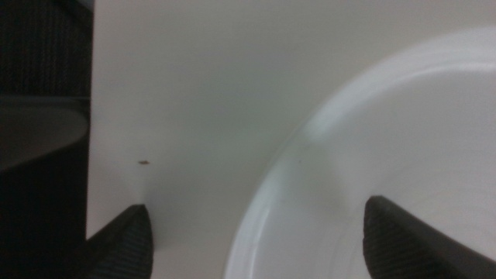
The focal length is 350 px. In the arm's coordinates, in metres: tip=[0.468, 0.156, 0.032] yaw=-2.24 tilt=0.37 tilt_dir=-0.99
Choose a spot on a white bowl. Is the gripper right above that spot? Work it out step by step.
White bowl: pixel (387, 139)
Going straight down, the gripper lands at: (258, 217)
Error right in the image ≈ 0.052 m
Error up in the image ≈ 0.026 m
Image right, in the arm's axes = (cos(yaw), sin(yaw)) = (cos(-2.24), sin(-2.24)) = (-0.620, -0.784)
Image up, in the arm's axes = (-sin(yaw), cos(yaw)) = (0.784, -0.620)
Move = error right * image right + error up * image up = 0.052 * (-0.620, -0.784) + 0.026 * (0.784, -0.620) = (-0.012, -0.057) m
Target = tip + move = (0.468, 0.156) + (-0.012, -0.057) = (0.456, 0.099) m
Length of the move = sqrt((-0.012)^2 + (-0.057)^2) = 0.058 m
Lined up (within 0.02 m)? 0.058 >= 0.02, so no
